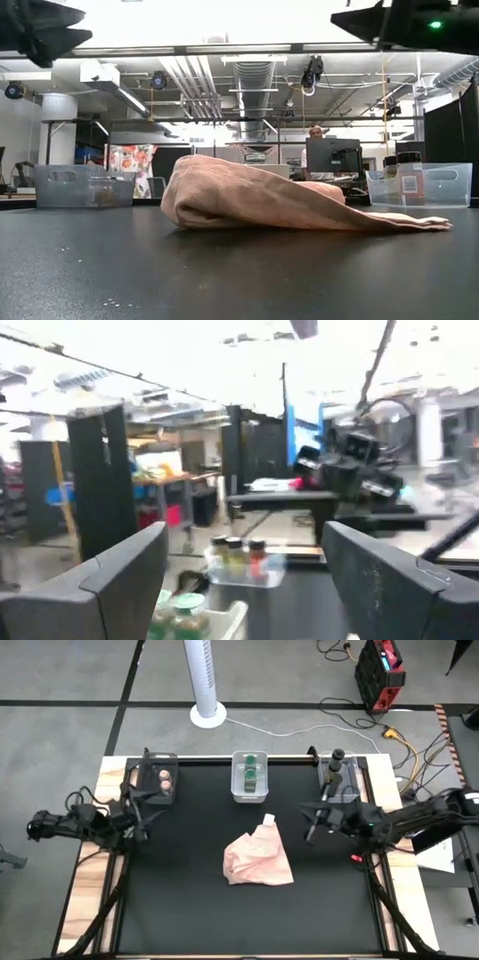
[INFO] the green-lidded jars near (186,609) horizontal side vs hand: Left.
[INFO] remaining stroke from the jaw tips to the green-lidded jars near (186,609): 22.9 cm.
